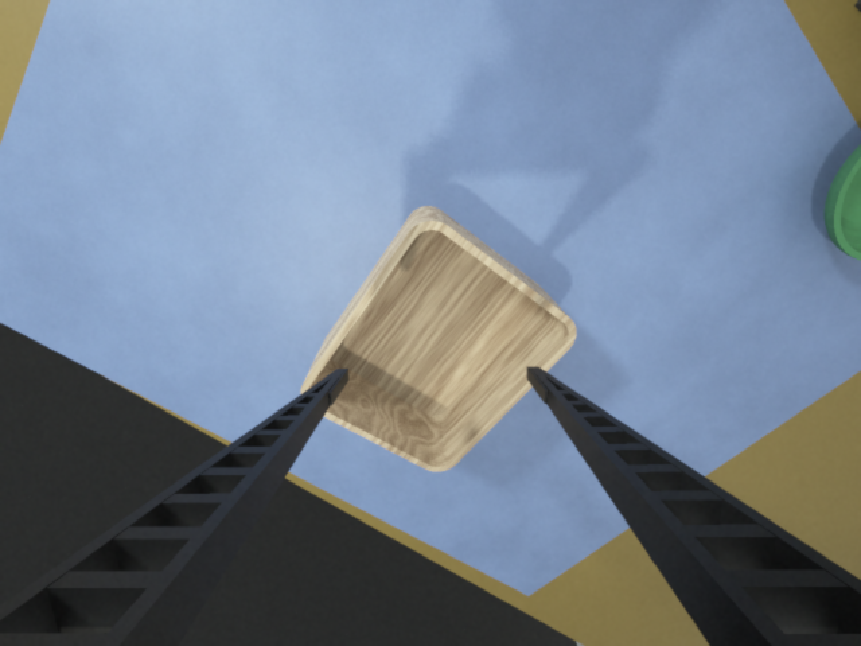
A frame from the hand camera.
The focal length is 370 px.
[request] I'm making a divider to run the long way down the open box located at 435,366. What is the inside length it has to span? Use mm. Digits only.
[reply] 122
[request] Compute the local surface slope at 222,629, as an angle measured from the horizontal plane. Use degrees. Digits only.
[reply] 90
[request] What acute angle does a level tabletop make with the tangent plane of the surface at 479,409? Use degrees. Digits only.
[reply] 90
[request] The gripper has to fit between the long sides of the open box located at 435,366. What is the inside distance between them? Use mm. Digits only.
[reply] 100
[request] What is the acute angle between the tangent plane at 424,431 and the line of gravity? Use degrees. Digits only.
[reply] 0
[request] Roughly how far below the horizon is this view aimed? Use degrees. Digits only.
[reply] 65
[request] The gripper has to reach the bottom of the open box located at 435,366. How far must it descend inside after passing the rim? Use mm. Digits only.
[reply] 51
